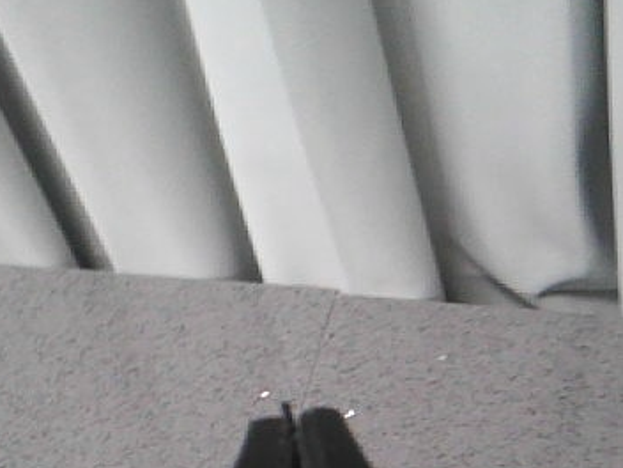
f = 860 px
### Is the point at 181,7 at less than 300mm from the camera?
No.

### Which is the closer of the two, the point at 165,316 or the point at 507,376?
point at 507,376

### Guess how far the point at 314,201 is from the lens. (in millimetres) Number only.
566

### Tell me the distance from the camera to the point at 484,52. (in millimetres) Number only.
501

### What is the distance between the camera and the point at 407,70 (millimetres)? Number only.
522

